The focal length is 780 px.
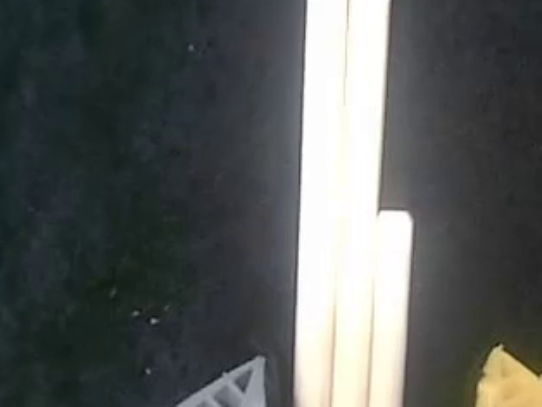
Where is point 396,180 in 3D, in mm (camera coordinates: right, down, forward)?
(19, -4, 119)

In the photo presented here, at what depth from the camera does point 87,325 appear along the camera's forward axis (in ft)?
0.394

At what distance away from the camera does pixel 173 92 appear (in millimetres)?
118

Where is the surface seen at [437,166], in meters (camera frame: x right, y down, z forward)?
(0.025, -0.006, 0.119)

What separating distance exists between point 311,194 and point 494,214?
0.029m

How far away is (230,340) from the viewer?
0.396ft

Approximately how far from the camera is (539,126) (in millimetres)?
119

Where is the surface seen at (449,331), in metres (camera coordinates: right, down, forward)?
(0.028, 0.020, 0.121)

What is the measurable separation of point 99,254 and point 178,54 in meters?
0.031

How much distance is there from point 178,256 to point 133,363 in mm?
18

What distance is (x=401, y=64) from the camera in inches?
4.65

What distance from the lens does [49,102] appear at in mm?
118

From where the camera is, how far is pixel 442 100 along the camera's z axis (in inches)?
4.67

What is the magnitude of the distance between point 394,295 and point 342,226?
1.4 cm

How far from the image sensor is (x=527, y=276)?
0.121 m

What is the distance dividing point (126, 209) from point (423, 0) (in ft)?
0.176

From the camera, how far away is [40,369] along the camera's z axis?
0.121 meters
